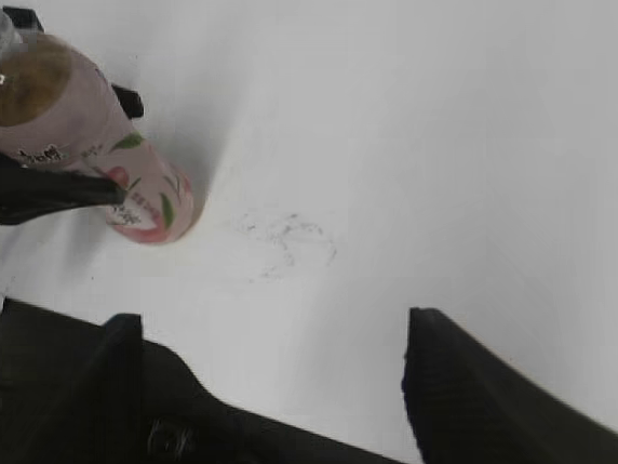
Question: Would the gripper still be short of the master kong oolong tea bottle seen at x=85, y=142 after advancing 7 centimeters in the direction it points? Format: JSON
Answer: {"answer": true}

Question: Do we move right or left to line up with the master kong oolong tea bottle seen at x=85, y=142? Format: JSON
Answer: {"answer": "left"}

